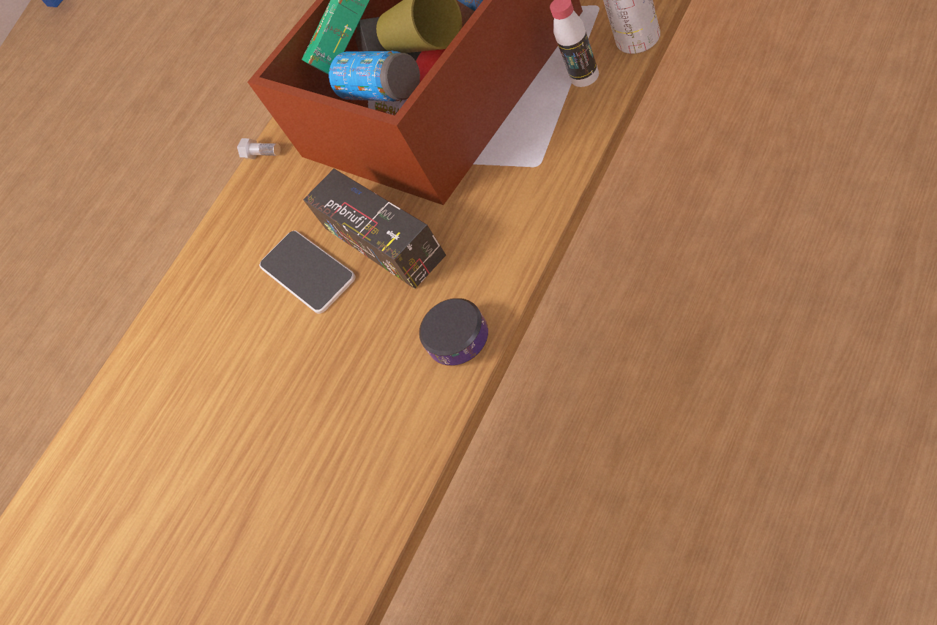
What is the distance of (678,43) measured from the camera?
99.47 inches

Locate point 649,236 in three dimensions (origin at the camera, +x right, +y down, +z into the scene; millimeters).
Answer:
(422, -176, 2229)

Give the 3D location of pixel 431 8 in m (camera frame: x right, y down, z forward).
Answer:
(-0.053, -0.433, 1.361)

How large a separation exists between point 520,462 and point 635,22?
3.297ft

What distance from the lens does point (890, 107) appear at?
86.21 inches

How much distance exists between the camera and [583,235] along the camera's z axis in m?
2.297

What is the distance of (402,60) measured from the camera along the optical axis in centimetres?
128.9

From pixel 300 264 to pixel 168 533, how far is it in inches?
16.39

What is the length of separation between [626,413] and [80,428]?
1090 mm

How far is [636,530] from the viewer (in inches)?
73.55

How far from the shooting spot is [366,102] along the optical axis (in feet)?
5.094

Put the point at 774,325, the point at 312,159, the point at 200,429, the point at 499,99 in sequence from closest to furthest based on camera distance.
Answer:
the point at 200,429
the point at 499,99
the point at 312,159
the point at 774,325

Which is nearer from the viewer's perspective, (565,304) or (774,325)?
(774,325)

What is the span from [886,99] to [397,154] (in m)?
1.408

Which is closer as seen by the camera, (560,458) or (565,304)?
(560,458)

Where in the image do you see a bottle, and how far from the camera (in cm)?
(573, 44), 134.0 cm

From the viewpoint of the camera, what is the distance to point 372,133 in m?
1.307

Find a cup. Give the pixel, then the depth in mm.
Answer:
(428,21), 1379 mm

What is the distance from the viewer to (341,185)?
1.364 meters
